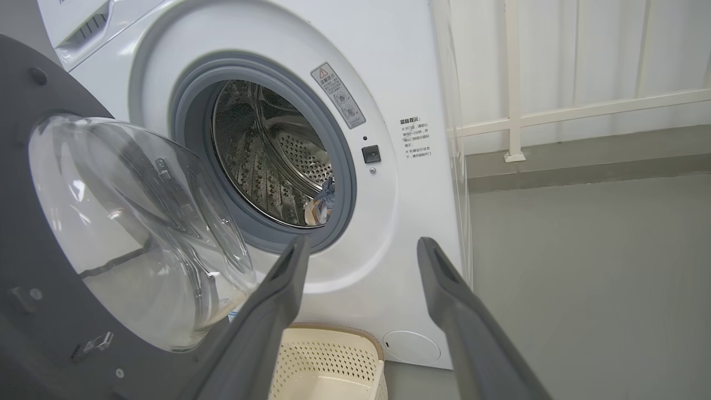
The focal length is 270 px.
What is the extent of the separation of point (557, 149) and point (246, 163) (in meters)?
1.113

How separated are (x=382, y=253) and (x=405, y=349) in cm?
21.2

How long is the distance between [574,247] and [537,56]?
64.3 cm

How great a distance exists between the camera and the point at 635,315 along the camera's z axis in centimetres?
50.0

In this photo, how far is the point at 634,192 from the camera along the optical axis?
82.3 centimetres

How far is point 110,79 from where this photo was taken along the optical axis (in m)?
0.403

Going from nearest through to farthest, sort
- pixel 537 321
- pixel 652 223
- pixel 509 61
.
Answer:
pixel 537 321 < pixel 652 223 < pixel 509 61

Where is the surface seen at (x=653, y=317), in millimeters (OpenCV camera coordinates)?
(560, 222, 483)

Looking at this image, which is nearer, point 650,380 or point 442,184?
point 442,184

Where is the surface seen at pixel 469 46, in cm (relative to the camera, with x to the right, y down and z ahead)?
(40.0, -54.7, 95.3)

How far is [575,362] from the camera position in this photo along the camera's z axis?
46.2 cm

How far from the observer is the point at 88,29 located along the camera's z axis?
0.386 meters

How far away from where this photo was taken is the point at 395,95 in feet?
0.955

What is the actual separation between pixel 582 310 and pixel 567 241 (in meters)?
0.241

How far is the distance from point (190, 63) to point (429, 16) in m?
0.320

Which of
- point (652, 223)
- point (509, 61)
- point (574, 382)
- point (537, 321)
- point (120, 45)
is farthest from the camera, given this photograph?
point (509, 61)

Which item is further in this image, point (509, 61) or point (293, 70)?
point (509, 61)

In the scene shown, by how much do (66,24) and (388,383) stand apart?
32.71 inches

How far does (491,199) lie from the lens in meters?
1.001

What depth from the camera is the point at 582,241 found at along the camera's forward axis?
71.0cm

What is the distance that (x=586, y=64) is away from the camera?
0.863 m

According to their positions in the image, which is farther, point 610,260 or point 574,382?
point 610,260

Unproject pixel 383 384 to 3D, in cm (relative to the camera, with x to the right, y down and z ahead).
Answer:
(4.1, 29.4, 42.6)
